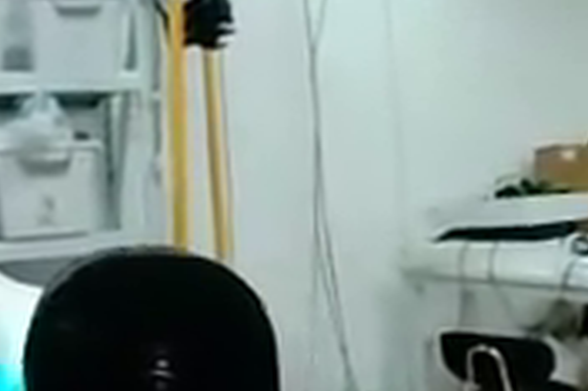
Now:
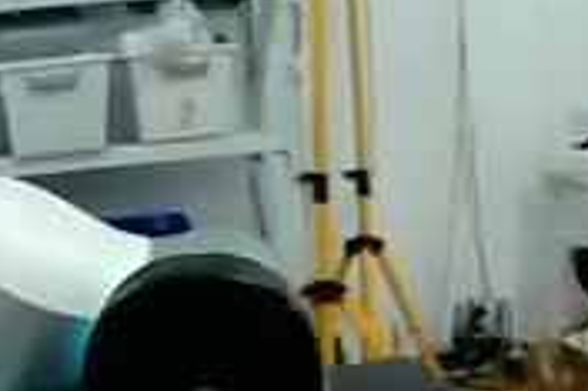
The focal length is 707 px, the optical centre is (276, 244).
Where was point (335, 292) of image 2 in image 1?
out of view
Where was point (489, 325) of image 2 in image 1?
out of view
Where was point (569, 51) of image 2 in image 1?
[423, 148]
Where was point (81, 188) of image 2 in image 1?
out of view
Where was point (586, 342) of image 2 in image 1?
out of view
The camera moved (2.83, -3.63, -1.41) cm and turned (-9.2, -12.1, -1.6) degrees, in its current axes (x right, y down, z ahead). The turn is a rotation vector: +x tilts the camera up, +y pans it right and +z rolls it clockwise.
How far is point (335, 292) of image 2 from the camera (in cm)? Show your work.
In image 1: out of view, so can't triangulate
Depth by eye: about 186.6 cm
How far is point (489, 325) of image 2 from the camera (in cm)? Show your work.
In image 1: out of view, so can't triangulate
Depth by eye: about 263.0 cm
